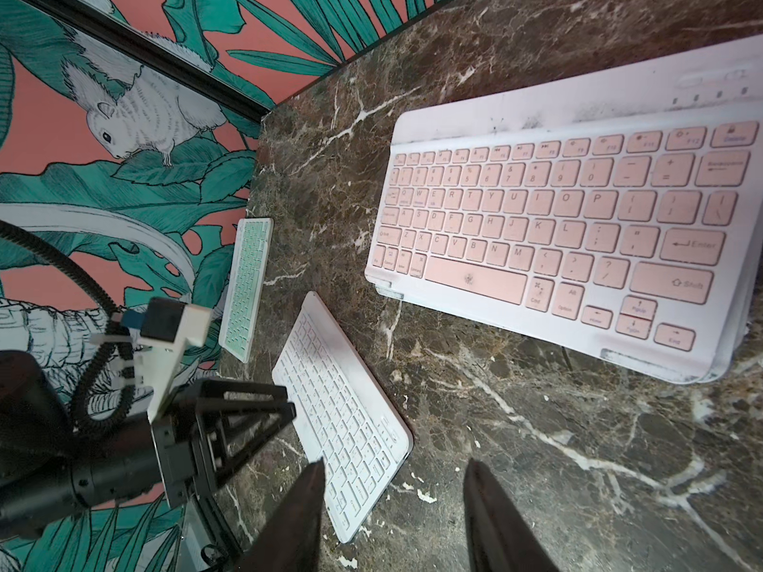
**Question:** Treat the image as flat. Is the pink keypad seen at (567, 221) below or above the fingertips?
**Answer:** above

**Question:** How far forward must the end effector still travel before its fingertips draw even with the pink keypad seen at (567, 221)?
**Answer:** roughly 0.120 metres

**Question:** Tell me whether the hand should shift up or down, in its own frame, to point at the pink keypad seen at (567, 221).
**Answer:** up

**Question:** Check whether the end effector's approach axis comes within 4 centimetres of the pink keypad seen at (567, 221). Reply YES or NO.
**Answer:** NO

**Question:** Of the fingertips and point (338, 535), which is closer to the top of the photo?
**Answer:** the fingertips

